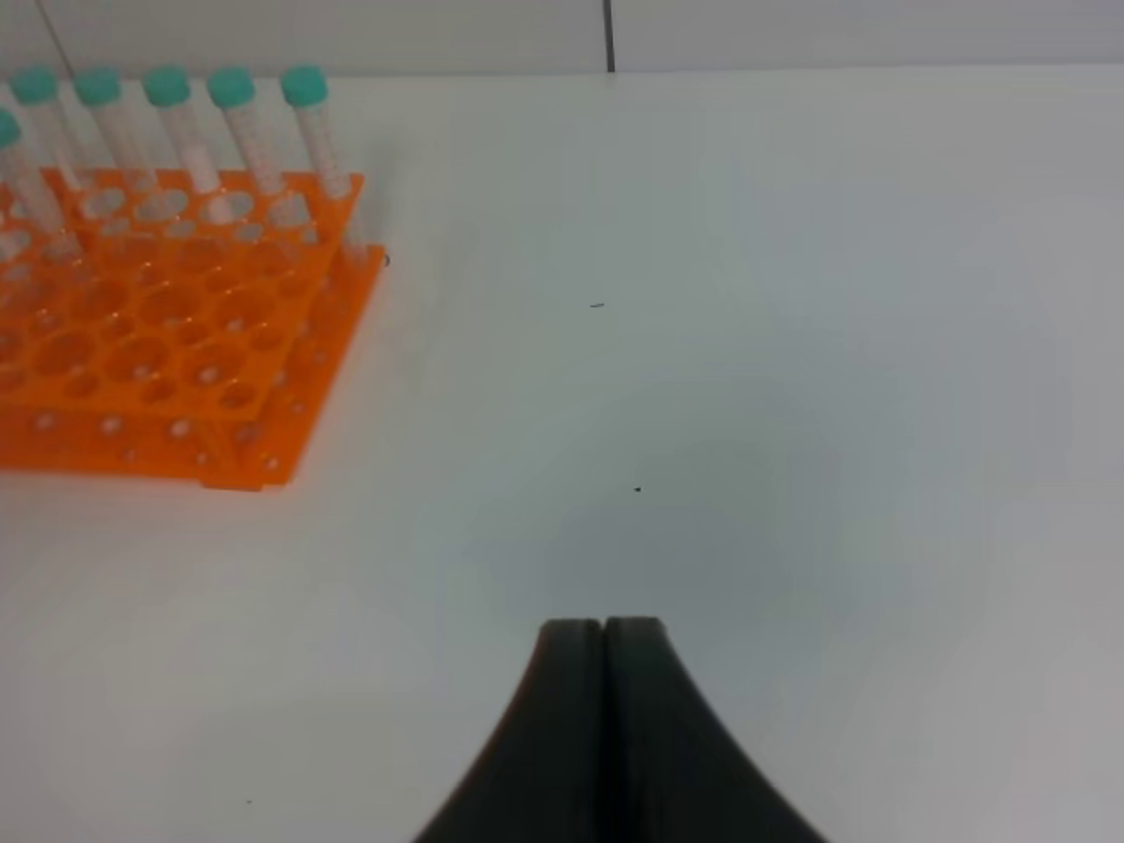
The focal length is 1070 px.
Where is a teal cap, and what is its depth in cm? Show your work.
Location: (95, 86)
Edge pixels: (78, 93), (118, 80)
Apparent size = √((118 - 78)² + (93 - 80)²) = 42 px
Physical size ≈ 2.0 cm
Depth = focal length × physical size / apparent size = 1070 × 2.0 / 42 = 51.0 cm
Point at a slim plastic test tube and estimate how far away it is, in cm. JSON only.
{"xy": [232, 92], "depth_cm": 50.8}
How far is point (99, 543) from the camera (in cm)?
48.2
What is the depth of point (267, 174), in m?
0.545
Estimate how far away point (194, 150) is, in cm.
54.0
